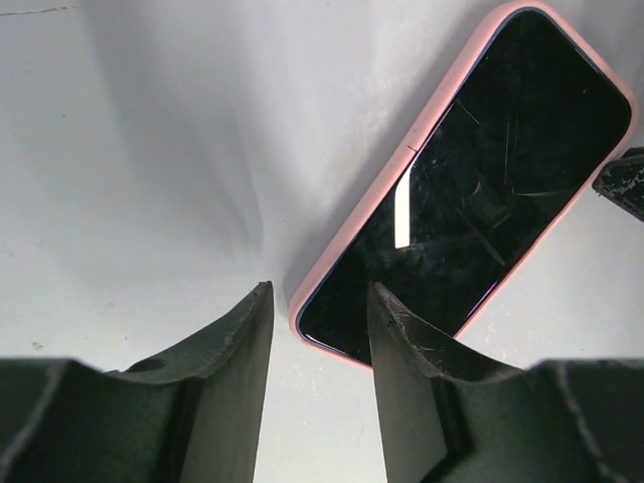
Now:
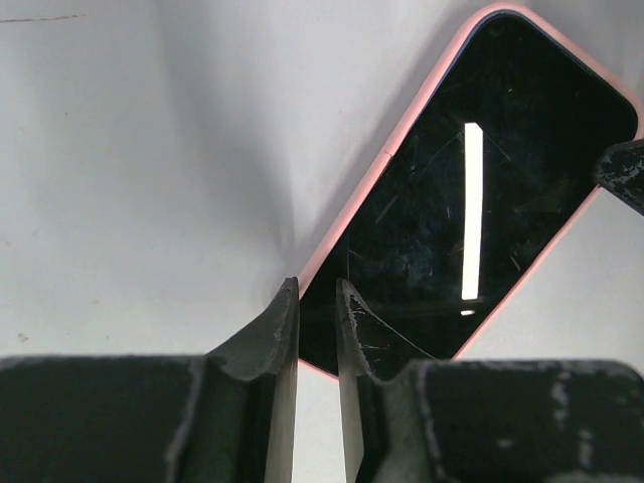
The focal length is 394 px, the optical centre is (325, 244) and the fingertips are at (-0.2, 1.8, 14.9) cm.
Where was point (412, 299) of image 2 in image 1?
[425, 283]
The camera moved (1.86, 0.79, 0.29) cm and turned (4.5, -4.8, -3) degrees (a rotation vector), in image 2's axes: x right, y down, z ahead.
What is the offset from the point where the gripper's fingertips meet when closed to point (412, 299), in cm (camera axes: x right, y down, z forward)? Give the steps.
In image 1: (425, 283)
Lens distortion: small
Without the rotation = (425, 283) rotated by (-4.5, 4.8, 3) degrees = (459, 322)
Parallax in x = 459 - 412 = 47 px
Pixels from centre = 459 - 325 = 134 px
Depth = (focal length * move right - pixels from centre * move ahead) / parallax = (394 * 1.86 - 134 * 0.29) / 47 = (732.84 - 38.86) / 47 = 693.98 / 47 = 14.8 cm
Right of the camera = (x - centre x) * depth / focal length = (412 - 325) * 14.8 / 394 = 3.3 cm
Down from the camera = (y - centre y) * depth / focal length = (299 - 244) * 14.8 / 394 = 2.1 cm
Offset = (right, down, depth) - fingertips = (3.3, 2.1, 14.8) - (-0.2, 1.8, 14.9) = (3.5, 0.3, -0.1) cm
Between the fingers? maybe
